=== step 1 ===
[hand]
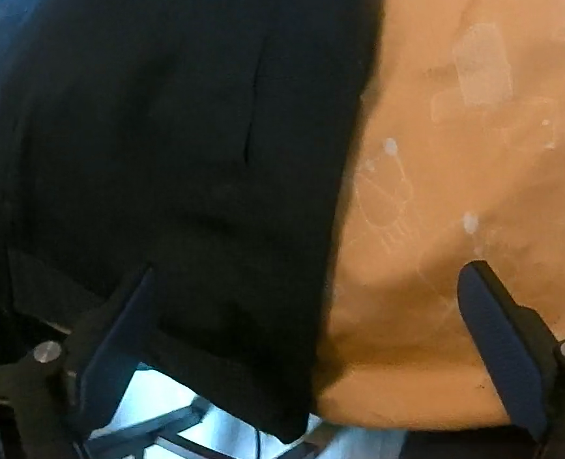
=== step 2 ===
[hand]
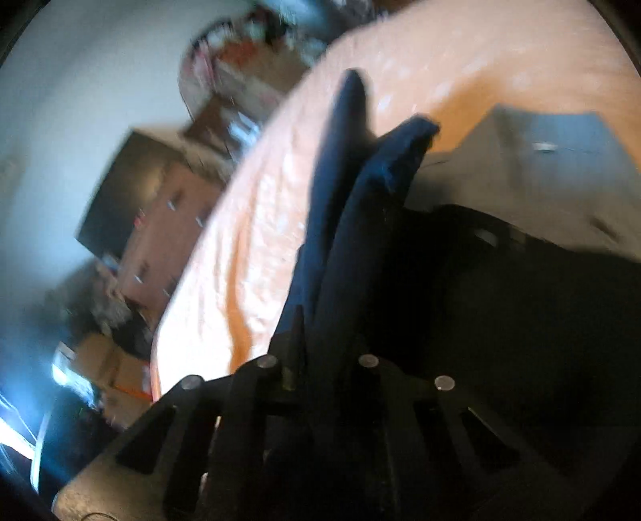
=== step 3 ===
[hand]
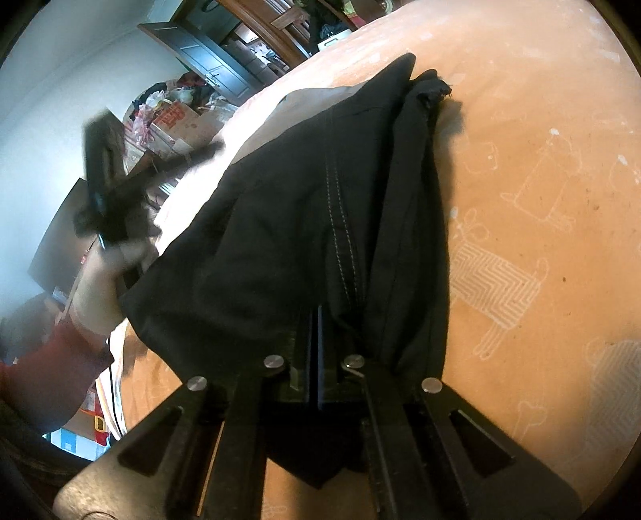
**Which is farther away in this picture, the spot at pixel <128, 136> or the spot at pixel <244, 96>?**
the spot at pixel <244, 96>

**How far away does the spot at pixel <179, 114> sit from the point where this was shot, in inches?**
56.7 inches

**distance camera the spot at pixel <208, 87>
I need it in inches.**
65.5 inches

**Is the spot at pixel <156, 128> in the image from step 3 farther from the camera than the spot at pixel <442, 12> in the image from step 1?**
yep

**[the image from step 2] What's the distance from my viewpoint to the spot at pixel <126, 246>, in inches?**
41.1 inches

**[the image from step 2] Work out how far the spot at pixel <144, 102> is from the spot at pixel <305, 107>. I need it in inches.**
56.3 inches

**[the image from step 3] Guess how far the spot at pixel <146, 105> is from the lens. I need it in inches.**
49.7 inches

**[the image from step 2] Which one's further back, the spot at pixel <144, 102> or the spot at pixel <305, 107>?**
the spot at pixel <144, 102>

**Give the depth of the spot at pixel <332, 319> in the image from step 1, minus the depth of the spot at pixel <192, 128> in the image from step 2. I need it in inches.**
-45.1 inches

